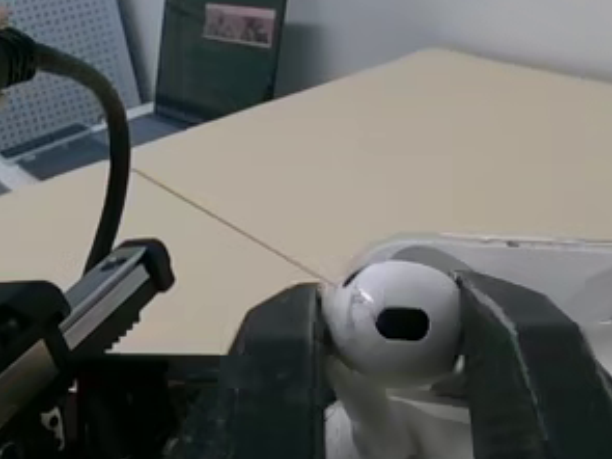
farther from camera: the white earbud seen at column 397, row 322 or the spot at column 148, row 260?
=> the spot at column 148, row 260
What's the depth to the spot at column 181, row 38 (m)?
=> 1.058 meters
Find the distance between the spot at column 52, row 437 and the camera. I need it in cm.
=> 15.0 centimeters
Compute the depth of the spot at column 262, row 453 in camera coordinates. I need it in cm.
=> 6.5 centimeters
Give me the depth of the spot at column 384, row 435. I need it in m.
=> 0.100 meters
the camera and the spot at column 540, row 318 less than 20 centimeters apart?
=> yes
